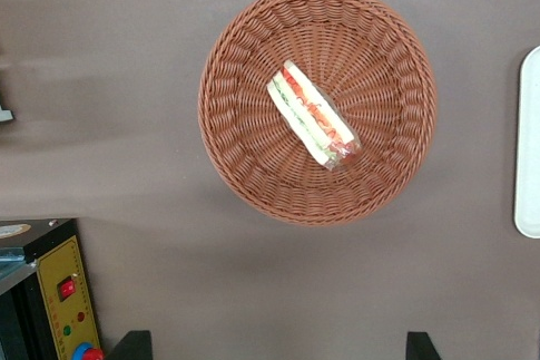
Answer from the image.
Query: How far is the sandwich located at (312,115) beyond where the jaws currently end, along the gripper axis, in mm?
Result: Something like 350 millimeters.
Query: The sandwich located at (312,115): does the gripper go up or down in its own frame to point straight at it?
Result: For pointing at the sandwich located at (312,115), the required vertical shift in gripper coordinates is up.
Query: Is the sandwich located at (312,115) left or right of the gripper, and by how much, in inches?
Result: Roughly 0.4 inches right for the sandwich located at (312,115).
